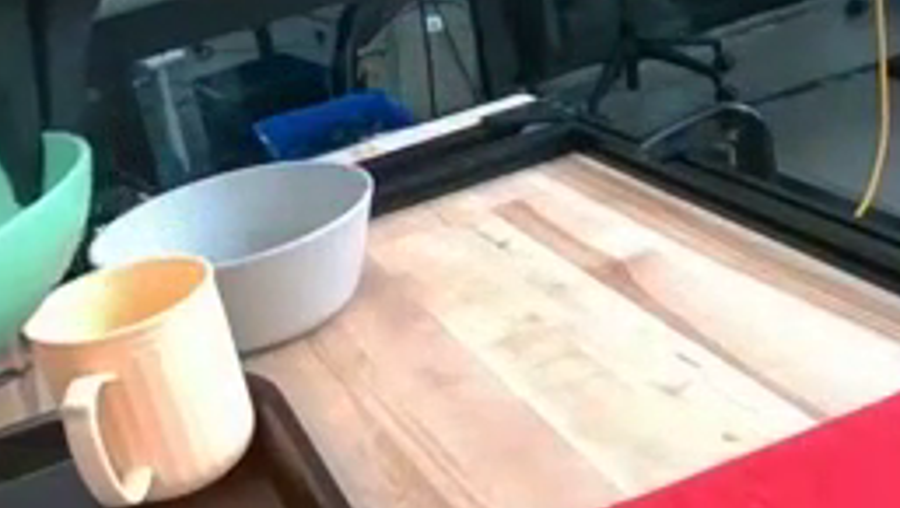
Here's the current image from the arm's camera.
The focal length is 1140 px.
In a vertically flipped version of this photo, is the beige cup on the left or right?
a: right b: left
b: left
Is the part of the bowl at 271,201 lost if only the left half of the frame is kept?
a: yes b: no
b: no
